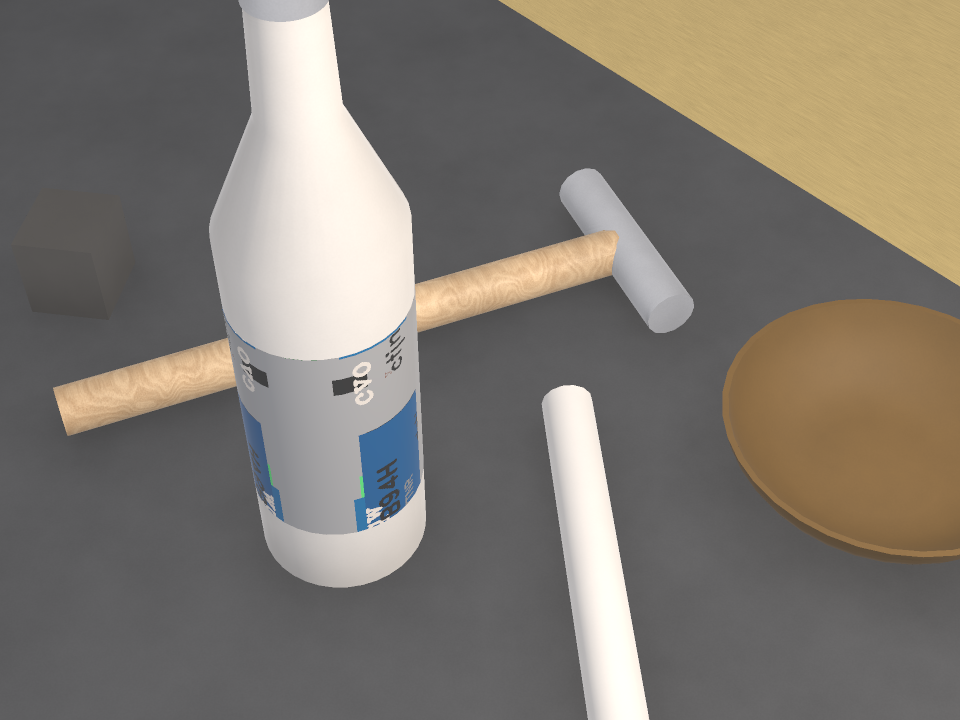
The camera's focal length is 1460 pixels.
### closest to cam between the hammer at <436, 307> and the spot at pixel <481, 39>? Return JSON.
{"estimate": "hammer at <436, 307>"}

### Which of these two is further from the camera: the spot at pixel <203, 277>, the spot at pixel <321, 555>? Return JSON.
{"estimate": "spot at pixel <203, 277>"}

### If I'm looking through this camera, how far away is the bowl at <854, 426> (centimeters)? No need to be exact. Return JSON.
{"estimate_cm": 72}

